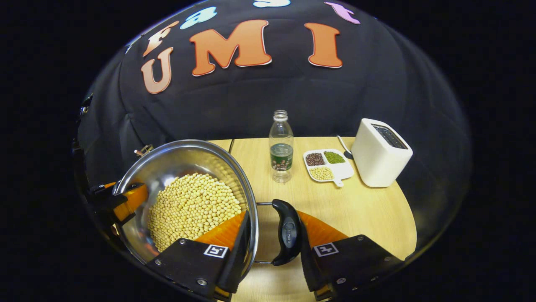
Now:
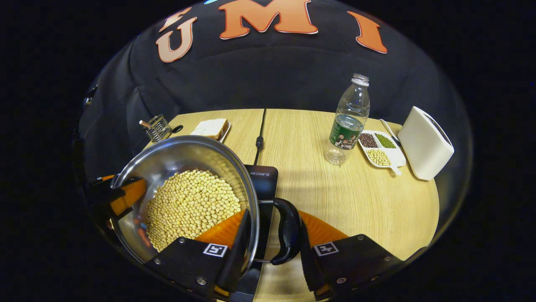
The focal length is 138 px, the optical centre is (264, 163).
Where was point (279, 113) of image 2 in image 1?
[244, 142]
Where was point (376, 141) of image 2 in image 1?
[323, 158]
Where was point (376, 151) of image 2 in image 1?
[319, 168]
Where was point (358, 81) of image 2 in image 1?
[276, 118]
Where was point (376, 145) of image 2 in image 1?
[322, 162]
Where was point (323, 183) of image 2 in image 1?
[267, 198]
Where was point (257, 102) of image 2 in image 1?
[227, 133]
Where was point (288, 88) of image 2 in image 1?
[251, 119]
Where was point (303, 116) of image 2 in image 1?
[262, 143]
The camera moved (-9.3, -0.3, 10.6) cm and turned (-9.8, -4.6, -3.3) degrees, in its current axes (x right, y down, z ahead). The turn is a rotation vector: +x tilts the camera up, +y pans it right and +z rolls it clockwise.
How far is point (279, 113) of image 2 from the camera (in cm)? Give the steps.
In image 1: (244, 142)
Lens distortion: too large to triangulate
Depth ~ 48.6 cm
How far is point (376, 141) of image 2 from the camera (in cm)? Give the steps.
In image 1: (323, 158)
Lens distortion: too large to triangulate
Depth ~ 31.6 cm
